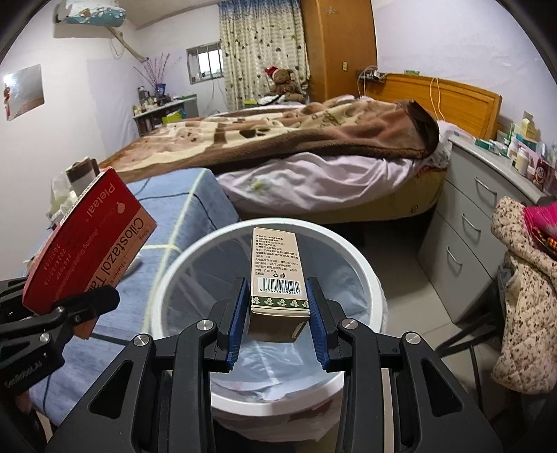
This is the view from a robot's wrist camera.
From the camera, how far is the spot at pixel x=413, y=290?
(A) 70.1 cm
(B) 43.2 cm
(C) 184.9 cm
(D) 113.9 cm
A
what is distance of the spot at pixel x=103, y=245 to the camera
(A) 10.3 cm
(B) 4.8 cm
A
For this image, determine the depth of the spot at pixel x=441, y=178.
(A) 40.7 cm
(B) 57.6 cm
B
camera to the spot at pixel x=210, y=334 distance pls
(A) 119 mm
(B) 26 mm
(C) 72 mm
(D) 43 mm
C
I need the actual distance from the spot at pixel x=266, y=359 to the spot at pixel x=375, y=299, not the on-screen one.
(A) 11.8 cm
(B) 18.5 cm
B
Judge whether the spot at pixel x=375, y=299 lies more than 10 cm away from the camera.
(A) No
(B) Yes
B
